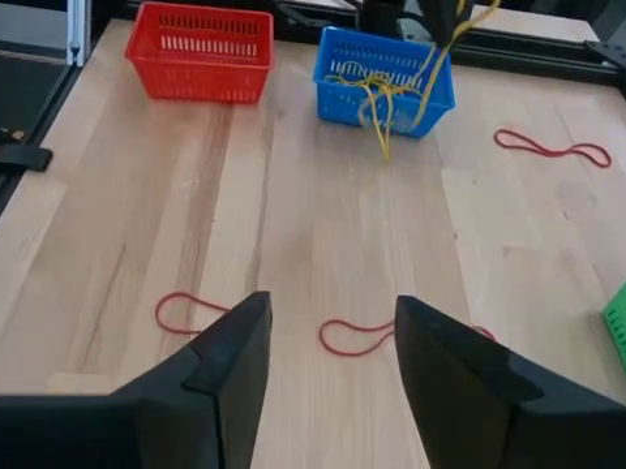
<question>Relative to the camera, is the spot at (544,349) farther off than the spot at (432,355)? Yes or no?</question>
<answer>yes</answer>
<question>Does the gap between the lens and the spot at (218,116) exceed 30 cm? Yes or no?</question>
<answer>yes</answer>
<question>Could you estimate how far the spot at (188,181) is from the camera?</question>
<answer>41.2 cm</answer>
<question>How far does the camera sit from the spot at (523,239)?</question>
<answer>43.4 cm</answer>
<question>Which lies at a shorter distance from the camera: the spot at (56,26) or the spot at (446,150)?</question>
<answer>the spot at (446,150)</answer>
